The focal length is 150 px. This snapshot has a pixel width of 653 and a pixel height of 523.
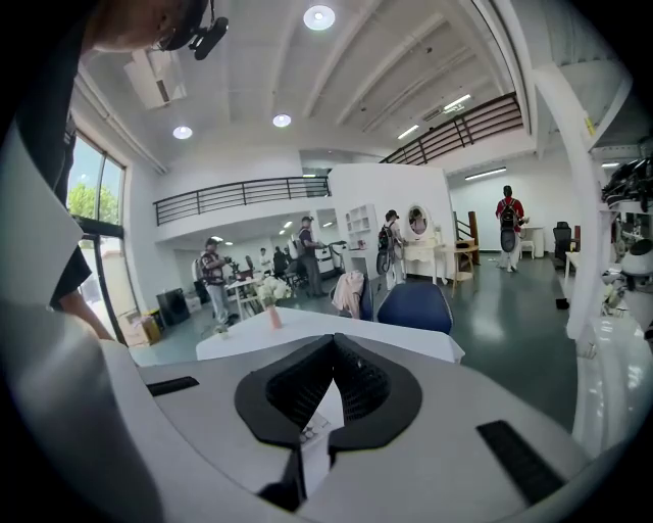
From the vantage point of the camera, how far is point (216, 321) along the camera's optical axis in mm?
2735

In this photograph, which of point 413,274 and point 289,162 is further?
point 289,162

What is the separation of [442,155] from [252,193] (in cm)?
557.7

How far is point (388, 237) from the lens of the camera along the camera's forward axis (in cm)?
250.9

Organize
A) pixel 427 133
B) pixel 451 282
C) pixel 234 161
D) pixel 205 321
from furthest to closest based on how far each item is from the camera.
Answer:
pixel 234 161 → pixel 427 133 → pixel 205 321 → pixel 451 282

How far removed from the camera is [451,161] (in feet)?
9.31

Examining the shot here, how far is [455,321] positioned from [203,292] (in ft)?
23.90

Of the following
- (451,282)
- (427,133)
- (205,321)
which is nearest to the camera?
(451,282)

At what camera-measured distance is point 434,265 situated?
7.351 feet

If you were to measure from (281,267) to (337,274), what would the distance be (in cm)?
175.3

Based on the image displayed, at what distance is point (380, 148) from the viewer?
6.21 m

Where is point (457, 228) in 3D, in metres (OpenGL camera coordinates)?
(2.239, 0.575, -2.288)

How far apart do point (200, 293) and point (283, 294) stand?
644.9cm

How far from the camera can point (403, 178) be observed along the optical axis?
277.8 cm

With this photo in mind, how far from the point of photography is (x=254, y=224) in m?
4.71

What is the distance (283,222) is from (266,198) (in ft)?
3.35

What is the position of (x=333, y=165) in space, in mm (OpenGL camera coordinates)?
(29, 4027, -5978)

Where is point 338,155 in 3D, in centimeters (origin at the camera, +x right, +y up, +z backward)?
(24.6, 446.5, -584.4)

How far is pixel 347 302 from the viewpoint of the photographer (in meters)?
1.28

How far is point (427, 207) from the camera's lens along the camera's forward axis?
2.50 metres

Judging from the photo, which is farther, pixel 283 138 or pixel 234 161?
pixel 283 138

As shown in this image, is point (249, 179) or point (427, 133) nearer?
point (427, 133)

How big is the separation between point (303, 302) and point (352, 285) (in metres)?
2.16
